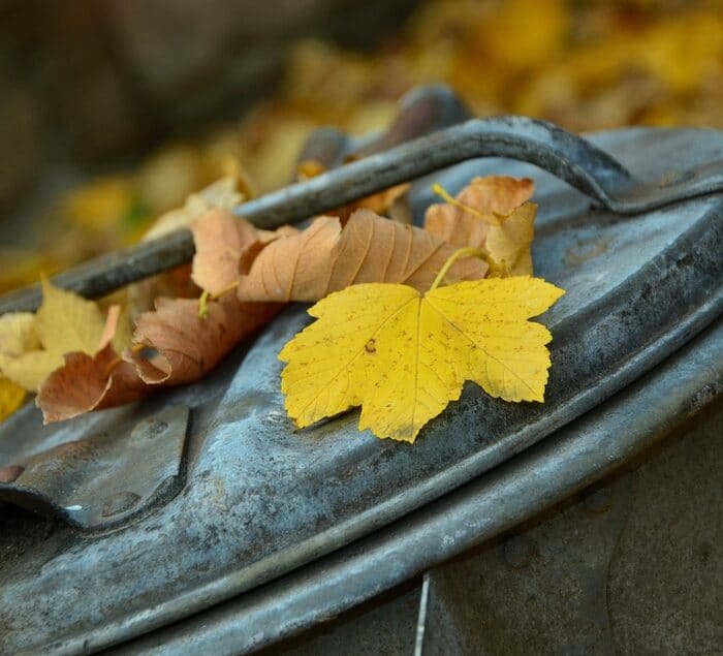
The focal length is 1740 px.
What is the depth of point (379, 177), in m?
0.705
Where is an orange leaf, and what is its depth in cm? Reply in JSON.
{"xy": [349, 259], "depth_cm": 65.0}
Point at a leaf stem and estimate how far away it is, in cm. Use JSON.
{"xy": [452, 260], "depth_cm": 63.9}
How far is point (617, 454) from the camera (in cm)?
57.0
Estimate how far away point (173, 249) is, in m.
0.742
